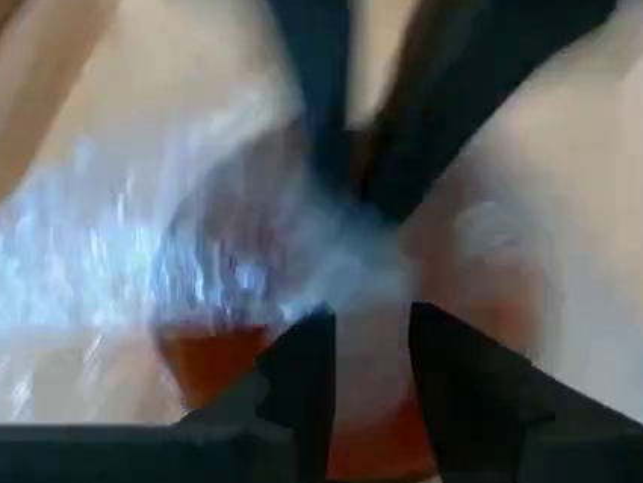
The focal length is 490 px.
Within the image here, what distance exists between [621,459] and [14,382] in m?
0.214

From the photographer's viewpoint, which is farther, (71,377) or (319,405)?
(71,377)

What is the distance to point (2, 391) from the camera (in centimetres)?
19.3

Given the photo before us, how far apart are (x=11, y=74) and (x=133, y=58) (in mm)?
66

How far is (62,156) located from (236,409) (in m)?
0.236

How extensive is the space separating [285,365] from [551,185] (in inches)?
8.85

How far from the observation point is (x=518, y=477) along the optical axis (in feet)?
0.193

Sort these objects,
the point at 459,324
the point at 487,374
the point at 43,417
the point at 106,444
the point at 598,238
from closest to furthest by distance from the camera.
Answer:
1. the point at 106,444
2. the point at 487,374
3. the point at 459,324
4. the point at 43,417
5. the point at 598,238

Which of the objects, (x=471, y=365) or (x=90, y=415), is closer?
(x=471, y=365)

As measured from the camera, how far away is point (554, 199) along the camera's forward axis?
0.251m

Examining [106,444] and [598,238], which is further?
[598,238]

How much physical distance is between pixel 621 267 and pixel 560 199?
0.146 feet

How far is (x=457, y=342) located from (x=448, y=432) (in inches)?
0.59

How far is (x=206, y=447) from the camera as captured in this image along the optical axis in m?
0.035

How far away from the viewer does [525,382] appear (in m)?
0.069

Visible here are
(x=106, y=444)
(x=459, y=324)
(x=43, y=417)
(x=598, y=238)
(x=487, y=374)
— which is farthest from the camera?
(x=598, y=238)

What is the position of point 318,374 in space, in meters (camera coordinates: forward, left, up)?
(0.074, 0.000, -0.020)

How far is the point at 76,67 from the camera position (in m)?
0.274

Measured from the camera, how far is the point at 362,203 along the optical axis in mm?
116

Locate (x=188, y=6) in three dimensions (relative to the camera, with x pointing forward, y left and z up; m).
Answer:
(0.293, 0.080, 0.141)

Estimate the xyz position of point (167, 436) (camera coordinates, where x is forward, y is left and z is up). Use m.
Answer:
(0.035, 0.011, -0.014)

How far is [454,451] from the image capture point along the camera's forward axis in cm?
7.9

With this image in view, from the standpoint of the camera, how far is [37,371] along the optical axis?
19.3 cm
